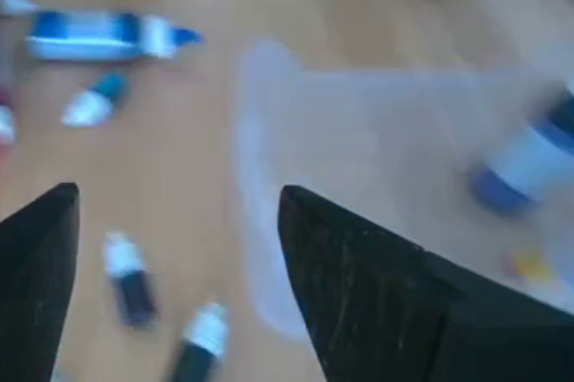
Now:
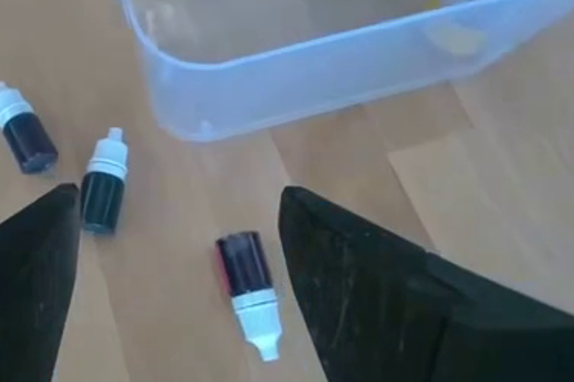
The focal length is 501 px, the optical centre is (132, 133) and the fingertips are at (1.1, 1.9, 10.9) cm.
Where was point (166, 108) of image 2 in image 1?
[259, 290]
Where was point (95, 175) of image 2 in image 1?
[191, 346]
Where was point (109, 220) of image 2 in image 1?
out of view
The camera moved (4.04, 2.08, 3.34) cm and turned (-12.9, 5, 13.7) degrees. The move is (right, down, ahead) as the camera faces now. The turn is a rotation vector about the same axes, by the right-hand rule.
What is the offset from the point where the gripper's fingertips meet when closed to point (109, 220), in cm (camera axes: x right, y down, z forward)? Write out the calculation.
Same point in image 1: out of view, so can't triangulate
Depth by eye ≈ 21.2 cm
Right of the camera = (x − centre x) × depth ÷ focal length = (109 − 132) × 21.2 ÷ 501 = -1.0 cm
Down from the camera = (y − centre y) × depth ÷ focal length = (220 − 133) × 21.2 ÷ 501 = 3.7 cm
From the fingertips = (right, down, depth) − fingertips = (-1.0, 3.7, 21.2) − (1.1, 1.9, 10.9) = (-2.1, 1.8, 10.3) cm
Would closing now pinch that exact spot? no
